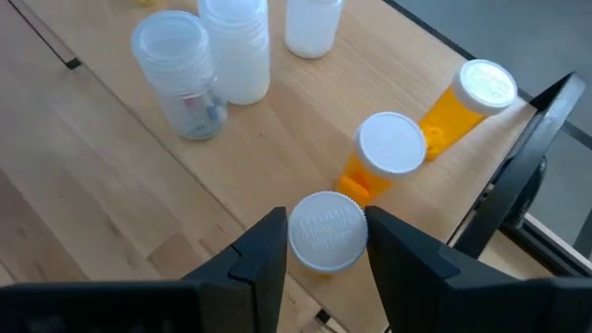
Figure out the distance from the fingertips to the upright orange medicine bottle at (326,234). Use inches. Roughly 0.6 inches.
